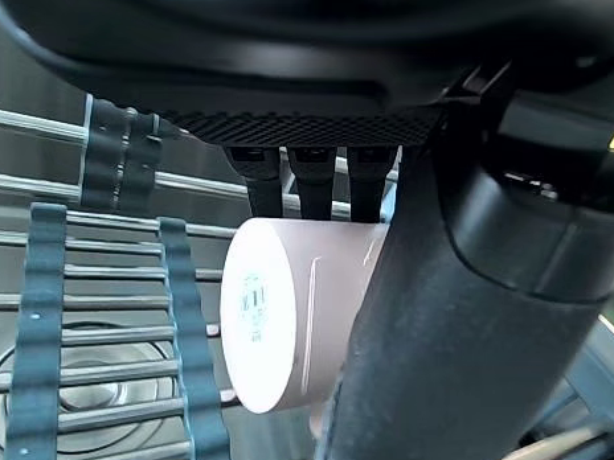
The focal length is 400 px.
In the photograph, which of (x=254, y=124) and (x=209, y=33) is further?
(x=254, y=124)

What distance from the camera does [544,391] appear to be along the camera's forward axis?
0.070 m

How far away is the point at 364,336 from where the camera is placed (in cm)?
8.8

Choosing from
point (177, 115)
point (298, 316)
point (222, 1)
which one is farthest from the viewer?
point (298, 316)

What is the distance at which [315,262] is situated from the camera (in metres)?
0.122

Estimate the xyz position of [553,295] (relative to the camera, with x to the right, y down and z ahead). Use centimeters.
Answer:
(4.0, 1.1, 6.1)

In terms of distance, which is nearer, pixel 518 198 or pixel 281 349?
pixel 518 198

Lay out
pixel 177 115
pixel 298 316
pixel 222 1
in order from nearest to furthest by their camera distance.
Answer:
pixel 222 1
pixel 177 115
pixel 298 316

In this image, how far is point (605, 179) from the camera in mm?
60

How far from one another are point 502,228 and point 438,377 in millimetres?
33

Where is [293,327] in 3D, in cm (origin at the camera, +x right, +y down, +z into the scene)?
(-0.4, 2.8, 11.6)

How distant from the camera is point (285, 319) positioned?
0.392ft

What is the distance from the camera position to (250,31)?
50 mm

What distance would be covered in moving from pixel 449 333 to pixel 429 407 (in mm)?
19

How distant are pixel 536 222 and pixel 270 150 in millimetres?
93

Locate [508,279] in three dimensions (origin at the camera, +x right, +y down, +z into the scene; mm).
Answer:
(33, 8, 62)

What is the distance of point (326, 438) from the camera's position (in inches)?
4.14

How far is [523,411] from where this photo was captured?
7.2 cm

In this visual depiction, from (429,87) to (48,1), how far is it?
5.1cm

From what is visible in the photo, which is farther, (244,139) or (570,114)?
(244,139)

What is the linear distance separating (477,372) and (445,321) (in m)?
0.012

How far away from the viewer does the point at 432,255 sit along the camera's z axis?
7.0 centimetres
